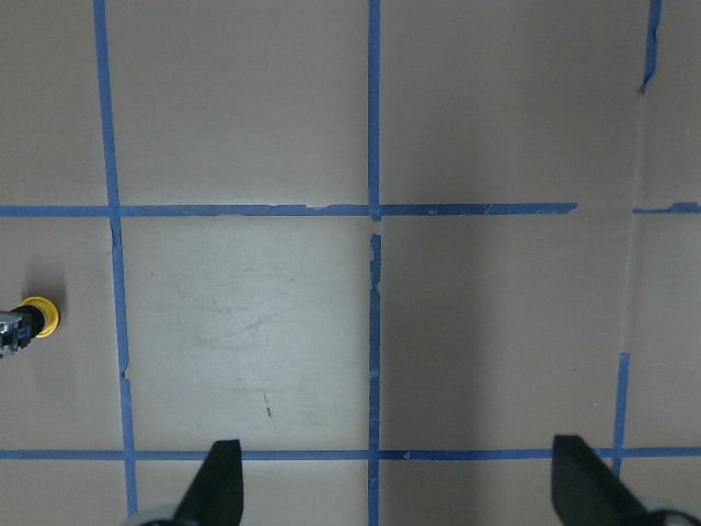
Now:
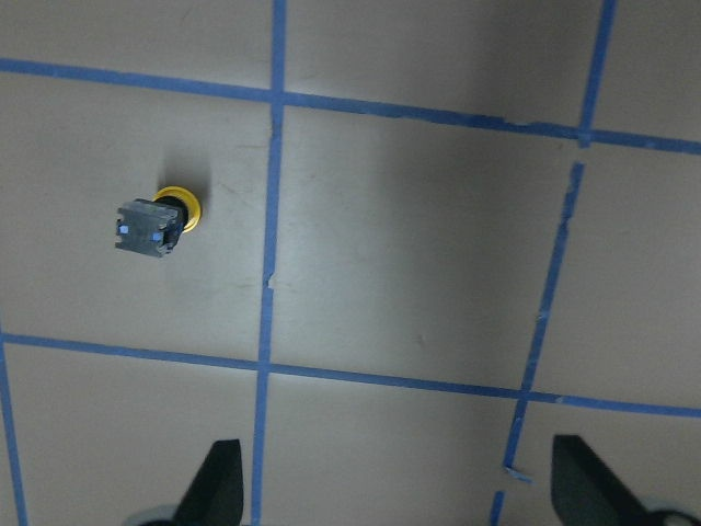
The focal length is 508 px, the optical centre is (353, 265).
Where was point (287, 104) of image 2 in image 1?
[123, 216]
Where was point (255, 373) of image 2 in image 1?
[122, 462]
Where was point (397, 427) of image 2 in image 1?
[264, 503]
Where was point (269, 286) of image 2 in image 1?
[126, 377]
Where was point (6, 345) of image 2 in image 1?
out of view
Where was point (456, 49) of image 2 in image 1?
[254, 158]
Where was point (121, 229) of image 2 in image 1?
out of view
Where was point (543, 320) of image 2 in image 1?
[375, 379]
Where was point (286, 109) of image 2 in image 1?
[122, 219]
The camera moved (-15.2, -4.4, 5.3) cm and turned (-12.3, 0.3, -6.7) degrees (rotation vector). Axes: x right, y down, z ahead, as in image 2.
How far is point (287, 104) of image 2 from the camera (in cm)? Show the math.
In image 1: (123, 216)
Lens distortion: small
With the camera's turn undone = (123, 216) rotated by (12.3, -0.3, 6.7) degrees = (122, 73)
Parallax in x = 122 - 287 = -165 px
Pixels from centre = 122 - 353 = -231 px
Depth = (focal length * move right - pixels from centre * move ahead) / parallax = (508 * (-15.2) - (-231) * 5.3) / (-165) = (-7721.6 - (-1224.3)) / (-165) = -6497.3 / (-165) = 39.4 cm
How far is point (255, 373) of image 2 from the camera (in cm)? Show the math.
In image 1: (122, 462)
Lens distortion: small
With the camera's turn undone = (122, 462) rotated by (12.3, -0.3, 6.7) degrees = (117, 319)
Parallax in x = 117 - 255 = -138 px
Pixels from centre = 117 - 353 = -236 px
Depth = (focal length * move right - pixels from centre * move ahead) / parallax = (508 * (-15.2) - (-236) * 5.3) / (-138) = (-7721.6 - (-1250.8)) / (-138) = -6470.8 / (-138) = 46.9 cm
